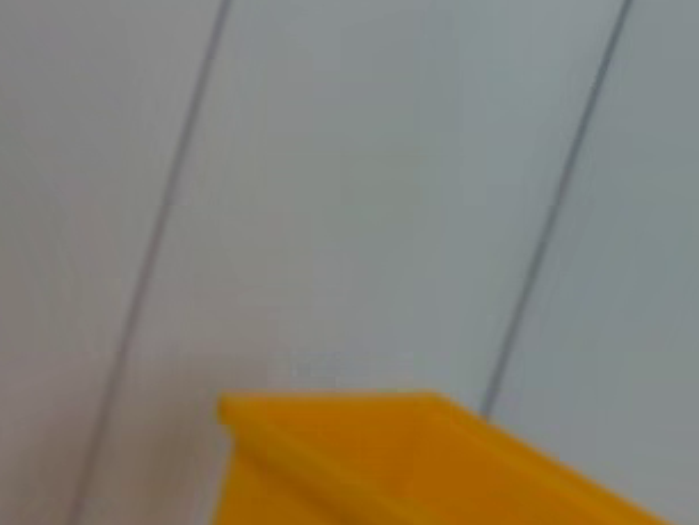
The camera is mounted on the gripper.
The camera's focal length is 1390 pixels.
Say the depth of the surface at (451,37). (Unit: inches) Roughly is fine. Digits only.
28
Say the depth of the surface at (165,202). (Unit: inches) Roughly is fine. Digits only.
22
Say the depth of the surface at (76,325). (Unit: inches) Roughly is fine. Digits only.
21
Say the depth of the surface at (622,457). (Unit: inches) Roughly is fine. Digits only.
35
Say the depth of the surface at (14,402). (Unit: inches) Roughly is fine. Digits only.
21
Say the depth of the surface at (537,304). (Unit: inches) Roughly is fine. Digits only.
36
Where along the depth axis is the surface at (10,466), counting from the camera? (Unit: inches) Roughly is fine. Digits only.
21
